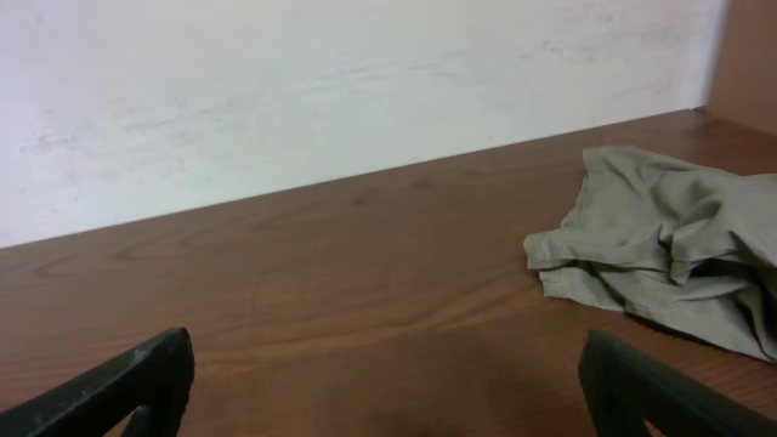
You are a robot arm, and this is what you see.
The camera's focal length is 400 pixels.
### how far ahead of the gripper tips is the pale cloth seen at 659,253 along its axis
17 cm.

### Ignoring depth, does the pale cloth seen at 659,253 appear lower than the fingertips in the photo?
No.

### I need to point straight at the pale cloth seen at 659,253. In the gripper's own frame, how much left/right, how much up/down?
Right: 19 cm, down: 6 cm.

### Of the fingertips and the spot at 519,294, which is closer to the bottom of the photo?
The fingertips.

